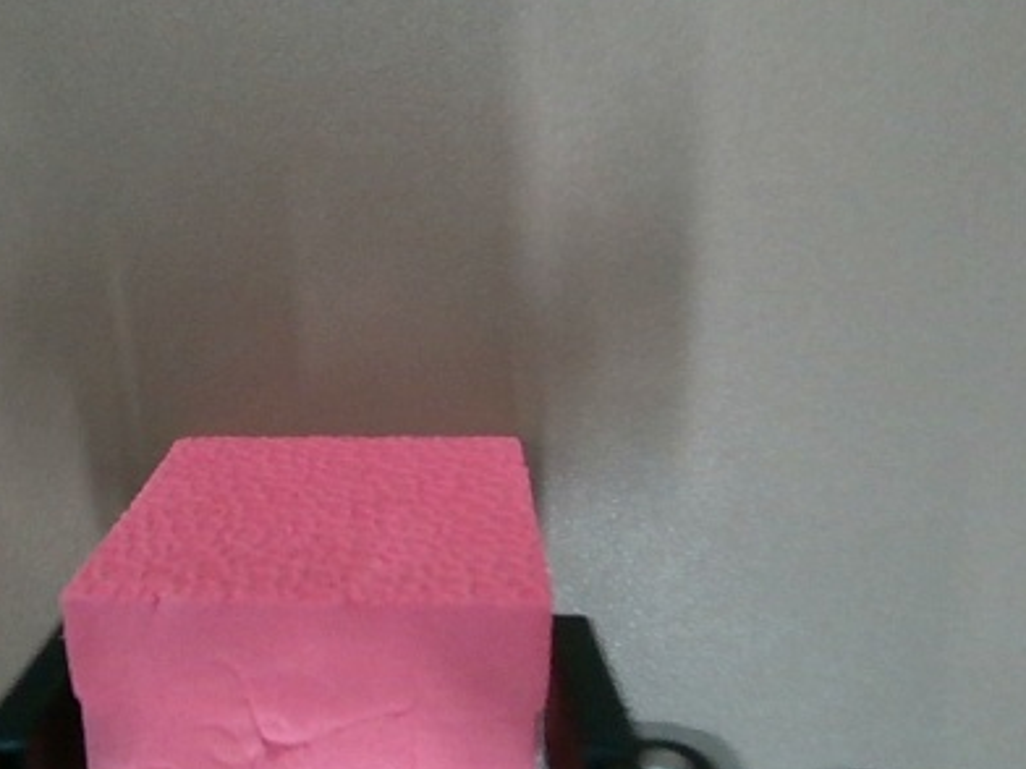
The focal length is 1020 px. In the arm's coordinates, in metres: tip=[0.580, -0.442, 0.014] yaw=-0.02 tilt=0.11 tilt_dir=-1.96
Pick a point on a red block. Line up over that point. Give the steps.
Red block: pixel (310, 681)
Where the gripper would land: (326, 695)
Error right in the picture ≈ 0.002 m
Error up in the picture ≈ 0.025 m
Picture right, in the arm's axes = (cos(yaw), sin(yaw)) = (cos(-0.02), sin(-0.02)) = (1.000, -0.020)
Picture up, in the arm's axes = (-sin(yaw), cos(yaw)) = (0.020, 1.000)
Move = error right × picture right + error up × picture up = 0.002 × (1.000, -0.020) + 0.025 × (0.020, 1.000) = (0.003, 0.025) m
Goal = tip + move = (0.580, -0.442) + (0.003, 0.025) = (0.583, -0.417) m
Length of the move = √(0.003² + 0.025²) = 0.025 m
Already lined up (within 0.02 m)? 0.025 ≥ 0.02, so no
